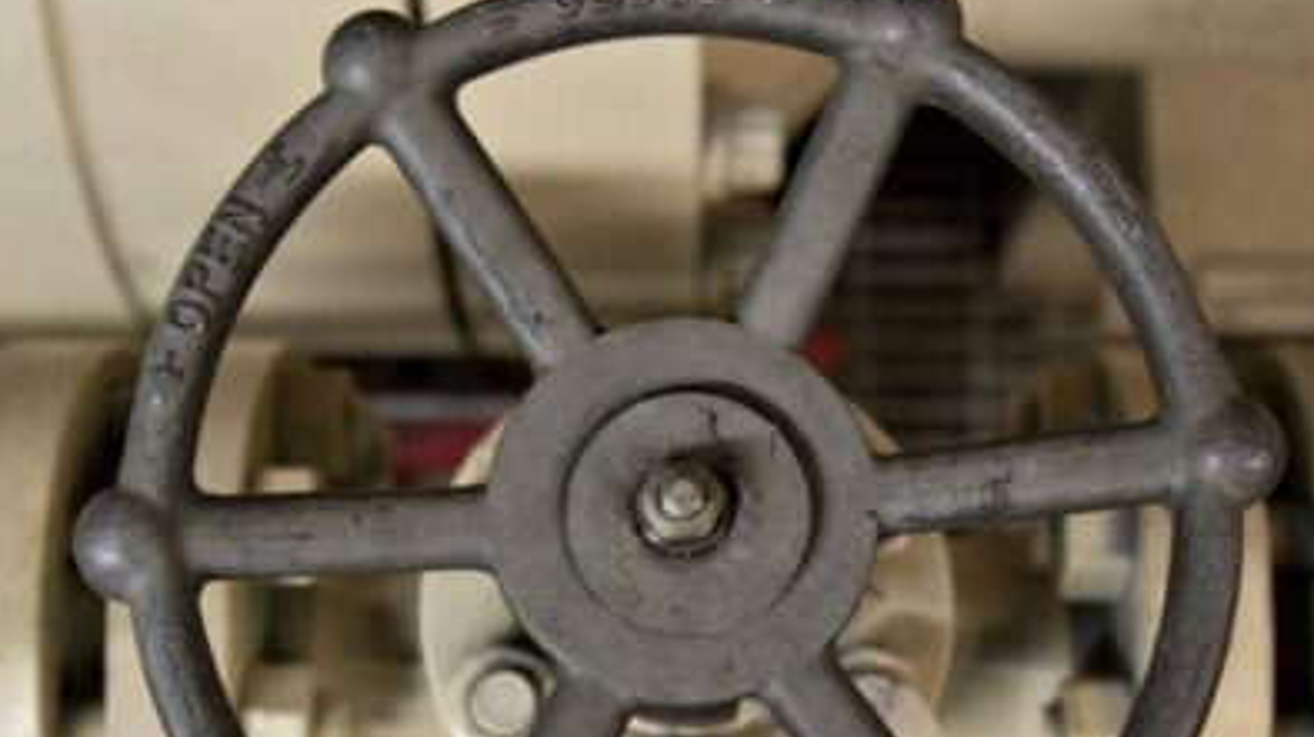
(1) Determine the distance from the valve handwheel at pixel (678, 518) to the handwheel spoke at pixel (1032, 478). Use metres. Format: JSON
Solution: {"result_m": 0.078}
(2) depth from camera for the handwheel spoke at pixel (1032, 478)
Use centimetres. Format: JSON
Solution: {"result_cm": 70.6}
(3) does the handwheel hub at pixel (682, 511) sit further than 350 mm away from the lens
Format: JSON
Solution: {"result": true}
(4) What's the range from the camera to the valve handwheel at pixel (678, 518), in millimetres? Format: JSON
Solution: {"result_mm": 690}
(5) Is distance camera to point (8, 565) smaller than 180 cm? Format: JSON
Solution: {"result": true}
